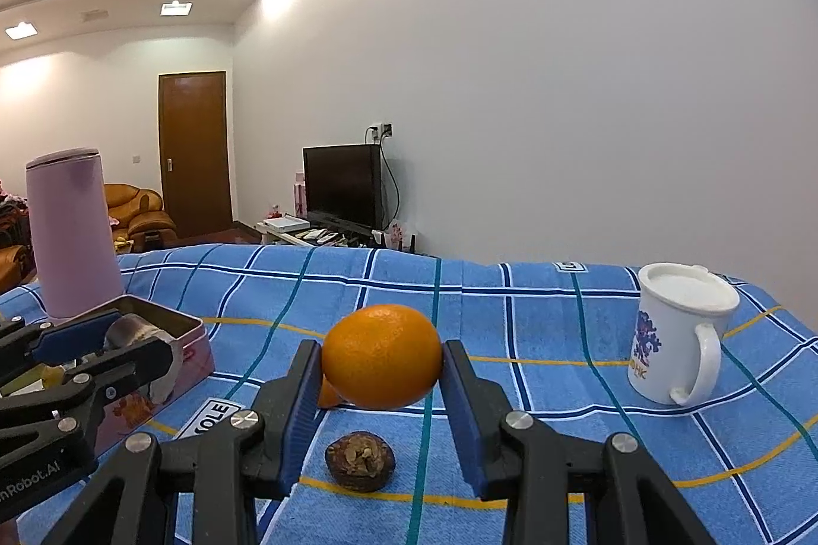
Question: i wonder if the orange located at (381, 365) is wider than 9.3 cm
1) No
2) Yes
Answer: 1

Question: Tell me which of the bed located at (552, 316) and the orange located at (381, 365) sits nearer to the lens.
1) the orange
2) the bed
Answer: 1

